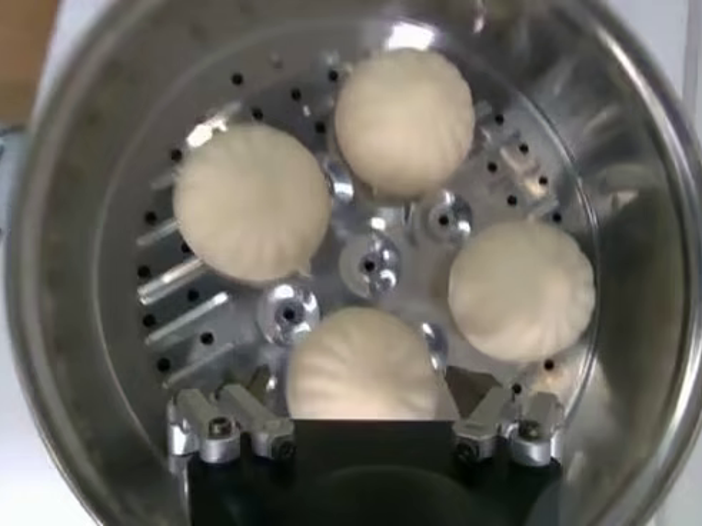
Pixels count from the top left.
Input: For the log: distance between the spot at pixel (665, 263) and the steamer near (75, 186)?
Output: 10.3 in
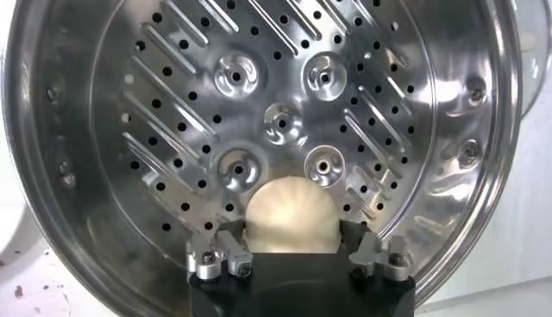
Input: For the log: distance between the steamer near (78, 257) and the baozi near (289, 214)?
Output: 5.5 in
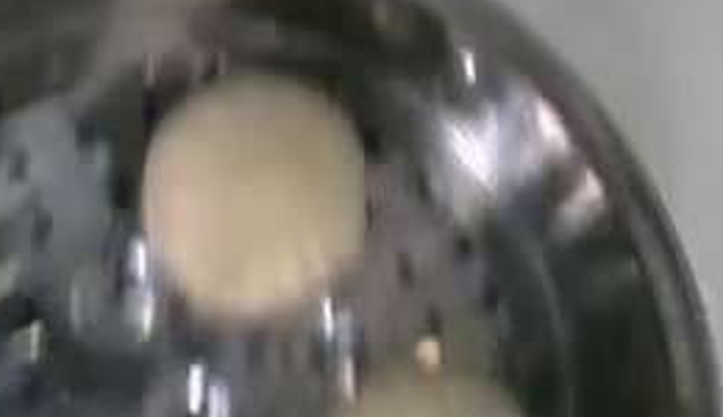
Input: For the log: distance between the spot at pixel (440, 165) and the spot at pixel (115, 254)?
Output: 4.6 in
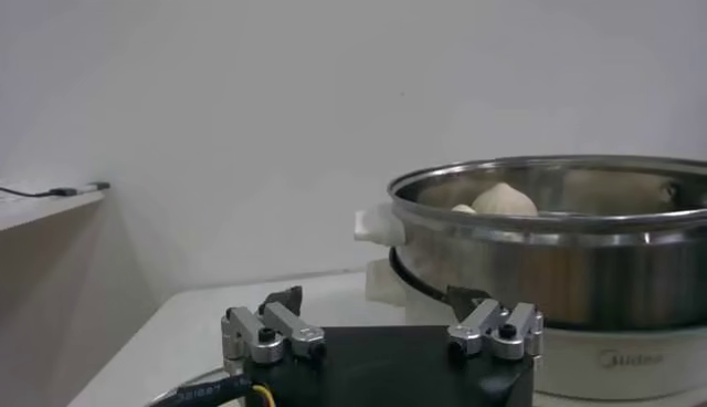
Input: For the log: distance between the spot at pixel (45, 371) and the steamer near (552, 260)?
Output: 37.4 in
